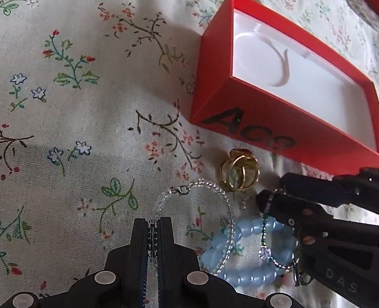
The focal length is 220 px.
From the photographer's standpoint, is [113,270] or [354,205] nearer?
[113,270]

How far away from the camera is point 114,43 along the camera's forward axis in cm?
17.3

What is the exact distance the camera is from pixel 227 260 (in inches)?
6.22

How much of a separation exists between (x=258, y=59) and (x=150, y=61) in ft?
0.266

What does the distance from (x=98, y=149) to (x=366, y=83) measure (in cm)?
26.4

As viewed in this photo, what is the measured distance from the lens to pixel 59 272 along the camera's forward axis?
0.110 metres

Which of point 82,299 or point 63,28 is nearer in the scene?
point 82,299

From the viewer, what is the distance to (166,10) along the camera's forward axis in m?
0.208

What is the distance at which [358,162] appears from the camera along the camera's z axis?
19.5 centimetres

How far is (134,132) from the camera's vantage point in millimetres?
155

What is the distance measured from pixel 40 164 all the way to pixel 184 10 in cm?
18.6

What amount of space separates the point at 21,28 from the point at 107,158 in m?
0.116

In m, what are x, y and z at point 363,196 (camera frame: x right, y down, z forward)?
(0.125, 0.030, 0.156)

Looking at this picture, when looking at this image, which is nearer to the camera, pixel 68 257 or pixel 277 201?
pixel 68 257

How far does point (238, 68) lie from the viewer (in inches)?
6.78

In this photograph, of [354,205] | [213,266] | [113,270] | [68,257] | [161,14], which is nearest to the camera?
[113,270]

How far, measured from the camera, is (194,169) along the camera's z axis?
0.168 metres

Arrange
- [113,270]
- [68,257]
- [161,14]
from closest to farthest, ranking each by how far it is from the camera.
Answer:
[113,270] → [68,257] → [161,14]

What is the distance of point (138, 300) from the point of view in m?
0.068

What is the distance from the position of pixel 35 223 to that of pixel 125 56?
0.408 feet

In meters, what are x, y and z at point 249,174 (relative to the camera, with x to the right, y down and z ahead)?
(0.043, 0.015, 0.184)

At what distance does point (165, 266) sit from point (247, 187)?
108 millimetres

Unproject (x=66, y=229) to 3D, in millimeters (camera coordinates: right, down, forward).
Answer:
(-62, 39, 119)
